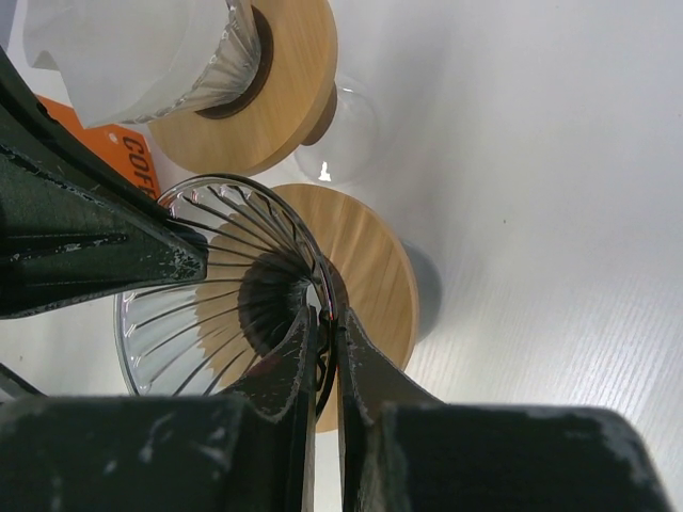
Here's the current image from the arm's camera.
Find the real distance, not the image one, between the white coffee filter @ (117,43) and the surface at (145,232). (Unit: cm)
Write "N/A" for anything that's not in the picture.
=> 6.7 centimetres
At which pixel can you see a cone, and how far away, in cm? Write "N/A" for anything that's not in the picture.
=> (203,309), 19.6 centimetres
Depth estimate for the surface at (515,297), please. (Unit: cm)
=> 29.0 centimetres
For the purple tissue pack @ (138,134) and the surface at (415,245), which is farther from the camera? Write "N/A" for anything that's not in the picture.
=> N/A
